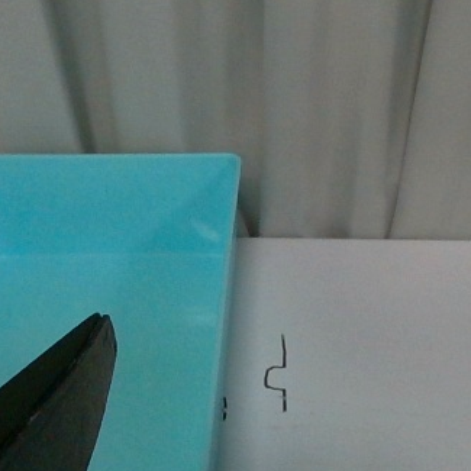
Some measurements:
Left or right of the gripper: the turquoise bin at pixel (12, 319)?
Left
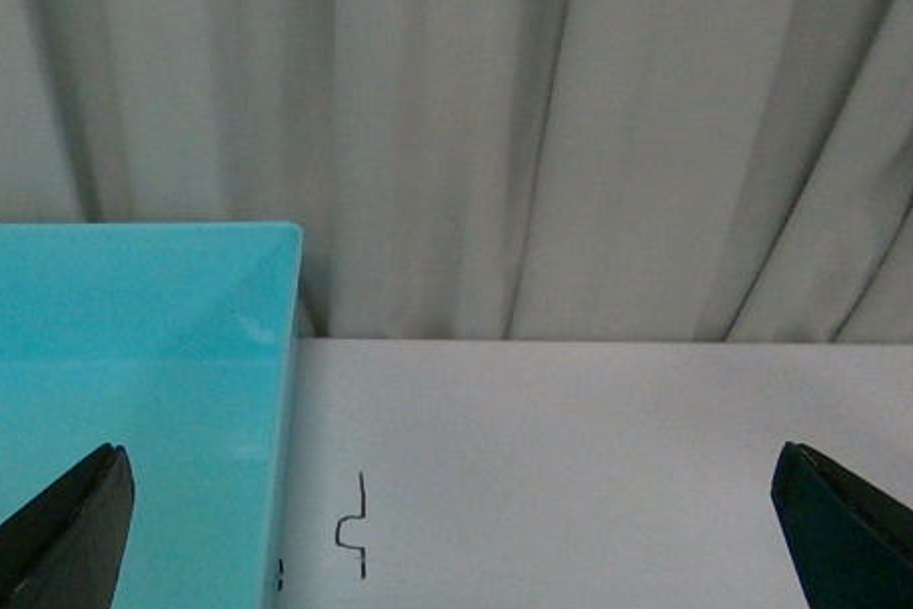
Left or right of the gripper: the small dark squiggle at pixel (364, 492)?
Left
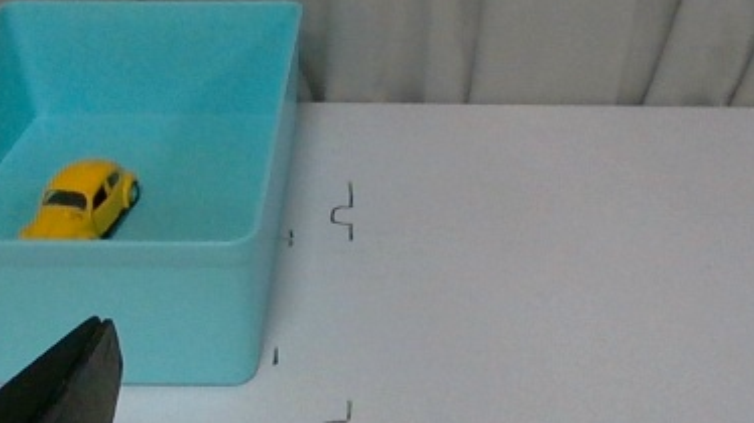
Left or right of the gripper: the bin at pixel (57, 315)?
Left
